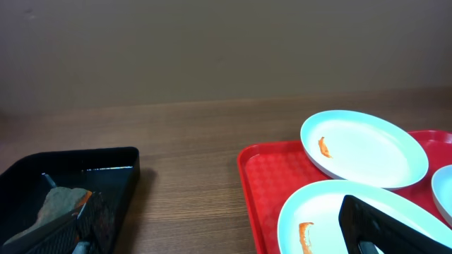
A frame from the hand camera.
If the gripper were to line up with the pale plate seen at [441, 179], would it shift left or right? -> right
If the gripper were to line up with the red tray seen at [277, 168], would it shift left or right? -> right
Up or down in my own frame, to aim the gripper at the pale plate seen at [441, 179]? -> In the end effector's frame, pointing straight at the pale plate seen at [441, 179] requires the gripper to move down.
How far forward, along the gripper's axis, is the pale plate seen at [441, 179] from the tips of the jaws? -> The pale plate seen at [441, 179] is 7.1 inches ahead.
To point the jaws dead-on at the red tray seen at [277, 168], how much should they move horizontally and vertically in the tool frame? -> The sideways and vertical offset from the gripper's axis to the red tray seen at [277, 168] is 3.2 inches right and 5.8 inches down.
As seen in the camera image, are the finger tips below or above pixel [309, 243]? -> The finger tips appear above pixel [309, 243] in the camera image.
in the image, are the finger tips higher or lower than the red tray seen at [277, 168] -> The finger tips are lower in the image.
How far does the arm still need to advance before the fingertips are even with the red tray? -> Close to 9.0 inches.
